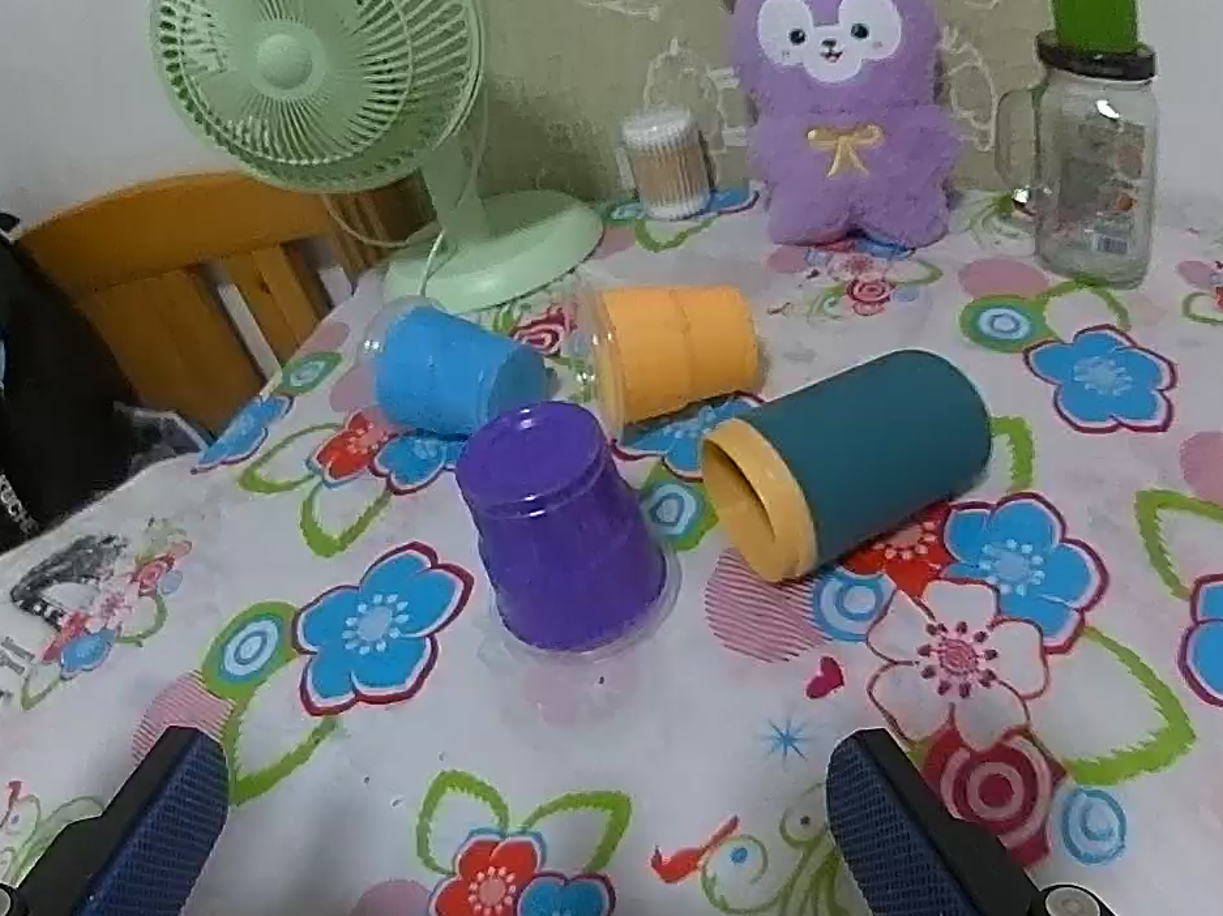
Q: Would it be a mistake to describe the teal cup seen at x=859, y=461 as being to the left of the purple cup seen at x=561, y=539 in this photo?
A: yes
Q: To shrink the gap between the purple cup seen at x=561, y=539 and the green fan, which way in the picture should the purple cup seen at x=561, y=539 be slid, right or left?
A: left
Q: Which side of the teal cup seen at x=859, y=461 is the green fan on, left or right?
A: left
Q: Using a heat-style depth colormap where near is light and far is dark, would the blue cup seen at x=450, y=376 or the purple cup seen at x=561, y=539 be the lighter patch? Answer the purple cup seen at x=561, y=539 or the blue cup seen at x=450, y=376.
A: the purple cup
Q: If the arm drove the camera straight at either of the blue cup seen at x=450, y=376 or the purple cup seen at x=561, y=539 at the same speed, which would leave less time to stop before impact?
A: the purple cup
